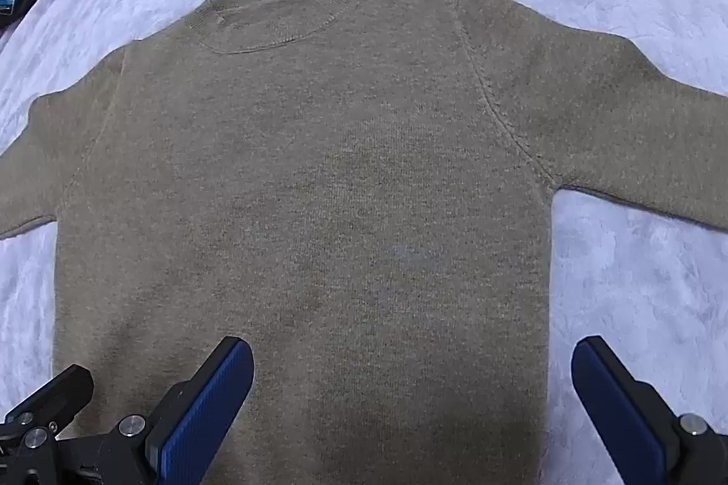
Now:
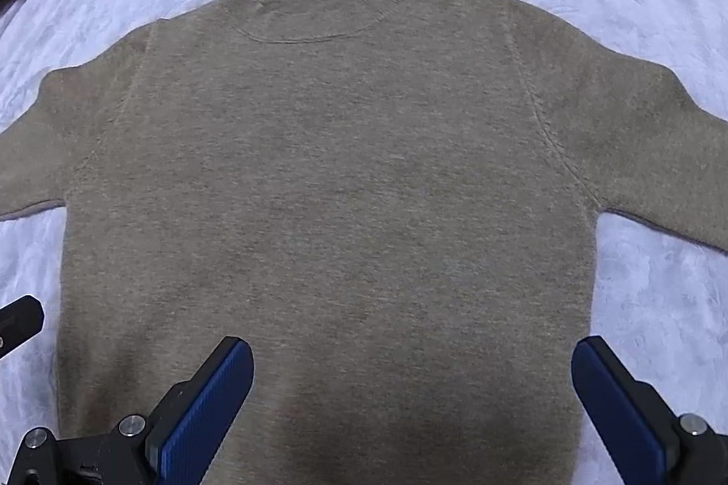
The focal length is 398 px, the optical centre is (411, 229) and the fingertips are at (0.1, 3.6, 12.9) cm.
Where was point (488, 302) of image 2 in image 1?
[438, 286]
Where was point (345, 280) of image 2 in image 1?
[299, 270]
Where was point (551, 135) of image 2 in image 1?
[501, 115]
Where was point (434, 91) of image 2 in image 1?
[383, 84]
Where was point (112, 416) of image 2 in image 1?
[102, 412]
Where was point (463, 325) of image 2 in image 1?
[413, 310]
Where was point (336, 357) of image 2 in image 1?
[293, 344]
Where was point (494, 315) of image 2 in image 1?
[444, 298]
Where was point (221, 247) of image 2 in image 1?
[189, 247]
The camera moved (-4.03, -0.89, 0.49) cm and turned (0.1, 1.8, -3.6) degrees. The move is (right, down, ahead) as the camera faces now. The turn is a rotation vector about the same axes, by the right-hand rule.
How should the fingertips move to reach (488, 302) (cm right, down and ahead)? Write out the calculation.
Same point in image 1: (438, 286)
Lens distortion: small
Without the rotation = (438, 286) rotated by (-0.1, -1.8, 3.6) degrees = (422, 288)
Disparity in x = 422 − 488 = -66 px
Pixels from centre = 422 − 411 = 11 px
Depth = (focal length × move right − pixels from centre × move ahead) / disparity = (398 × (-4.03) − 11 × 0.49) / (-66) = (-1603.94 − 5.39) / (-66) = -1609.33 / (-66) = 24.4 cm
Right of the camera ≈ 4.9 cm
Down from the camera ≈ 4.6 cm
Offset = (right, down, depth) − fingertips = (4.9, 4.6, 24.4) − (0.1, 3.6, 12.9) = (4.8, 1.0, 11.5) cm
Would the fingertips close on that exact spot? no
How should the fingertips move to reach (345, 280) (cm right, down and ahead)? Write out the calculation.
Same point in image 1: (299, 270)
Lens distortion: small
Without the rotation = (299, 270) rotated by (-0.1, -1.8, 3.6) degrees = (283, 264)
Disparity in x = 283 − 345 = -62 px
Pixels from centre = 283 − 411 = -128 px
Depth = (focal length × move right − pixels from centre × move ahead) / disparity = (398 × (-4.03) − (-128) × 0.49) / (-62) = (-1603.94 − (-62.72)) / (-62) = -1541.22 / (-62) = 24.9 cm
Right of the camera = (x − centre x) × depth / focal length = (345 − 411) × 24.9 / 398 = -4.1 cm
Down from the camera = (y − centre y) × depth / focal length = (280 − 229) × 24.9 / 398 = 3.2 cm
Offset = (right, down, depth) − fingertips = (-4.1, 3.2, 24.9) − (0.1, 3.6, 12.9) = (-4.2, -0.4, 12.0) cm
Would the fingertips close on that exact spot? no
